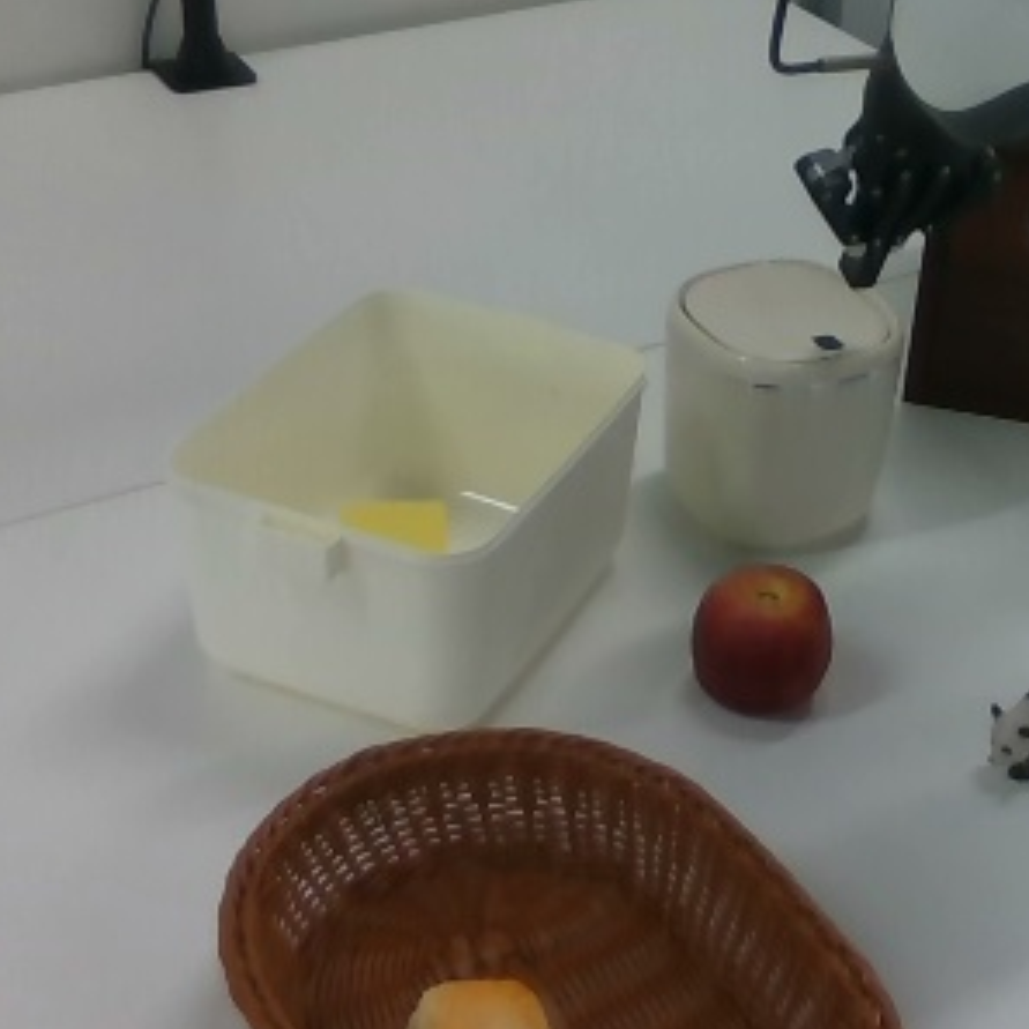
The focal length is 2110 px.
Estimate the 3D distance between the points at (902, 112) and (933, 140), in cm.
2.2
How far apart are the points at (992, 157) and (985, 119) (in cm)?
26.2
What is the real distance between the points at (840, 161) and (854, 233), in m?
0.053
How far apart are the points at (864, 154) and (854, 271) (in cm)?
10.4
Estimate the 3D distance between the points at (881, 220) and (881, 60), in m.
0.098
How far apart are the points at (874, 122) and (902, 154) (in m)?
0.029
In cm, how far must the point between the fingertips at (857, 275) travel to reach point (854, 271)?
1.5
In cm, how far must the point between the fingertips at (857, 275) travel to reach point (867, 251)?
3.0
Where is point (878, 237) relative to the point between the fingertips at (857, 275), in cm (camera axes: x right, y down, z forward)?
1.0, -1.7, -4.4
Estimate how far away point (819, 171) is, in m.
1.123
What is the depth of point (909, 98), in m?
1.077
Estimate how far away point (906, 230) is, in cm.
118.0
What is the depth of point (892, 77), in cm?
108.2
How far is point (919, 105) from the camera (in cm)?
107.7
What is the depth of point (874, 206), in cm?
115.7
